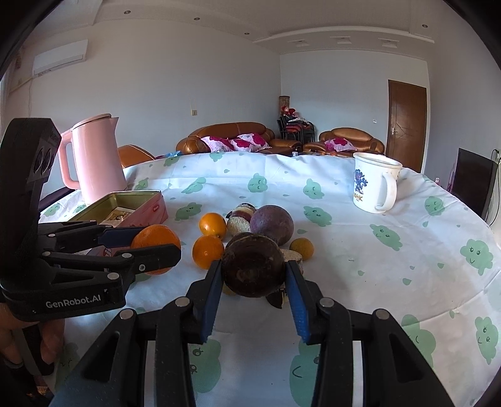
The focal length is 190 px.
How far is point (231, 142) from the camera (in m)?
2.611
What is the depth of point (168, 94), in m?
2.184
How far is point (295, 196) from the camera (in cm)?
37.6
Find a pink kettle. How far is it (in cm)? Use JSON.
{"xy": [100, 172], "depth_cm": 35.4}
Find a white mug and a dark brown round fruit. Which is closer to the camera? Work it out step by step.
White mug: at (376, 172), depth ≈ 26.6 cm
Dark brown round fruit: at (253, 265), depth ≈ 10.9 cm
Compare the depths: 10.9 < 26.6
Closer to the camera: dark brown round fruit
